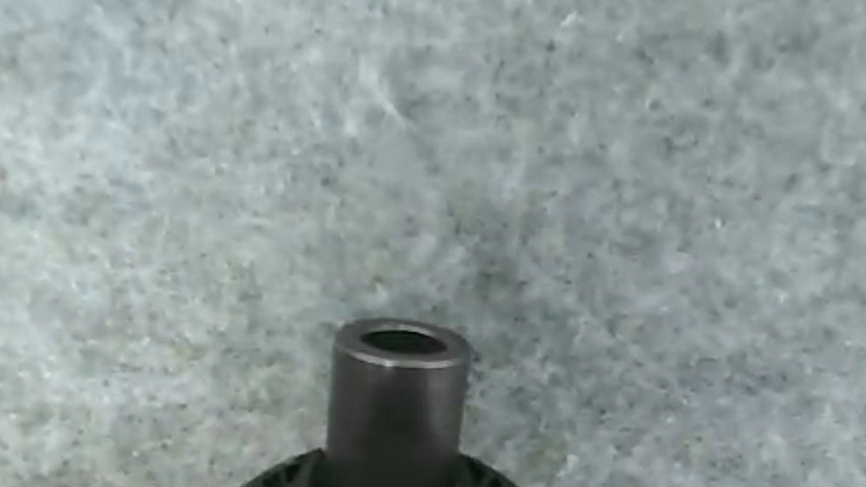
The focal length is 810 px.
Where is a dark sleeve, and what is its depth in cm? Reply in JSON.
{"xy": [396, 439], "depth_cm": 11.3}
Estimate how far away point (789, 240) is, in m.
0.140
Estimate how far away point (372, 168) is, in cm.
13.5
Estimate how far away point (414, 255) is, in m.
0.137
